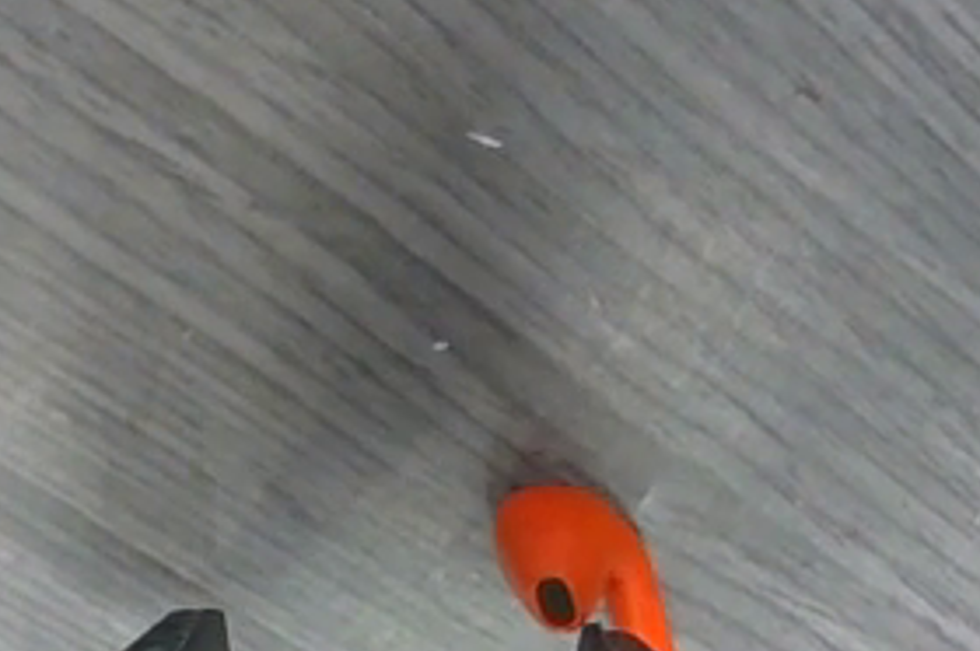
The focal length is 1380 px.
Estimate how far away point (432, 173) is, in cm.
13.5
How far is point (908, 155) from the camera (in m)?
0.137
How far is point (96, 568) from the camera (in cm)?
15.4
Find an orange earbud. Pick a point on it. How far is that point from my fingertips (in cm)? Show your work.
Where the fingertips would meet: at (392, 648), depth ~ 14.9 cm
Orange earbud: at (572, 554), depth ~ 14.8 cm
Forward = object depth - fingertip depth = 14.8 - 14.9 = -0.1 cm
Right of the fingertips ~ 1.9 cm
Down from the fingertips ~ -1.0 cm
Straight-line distance = sqrt(forward**2 + right**2 + down**2) = sqrt((-0.1)**2 + 1.9**2 + (-1.0)**2) = 2.1 cm
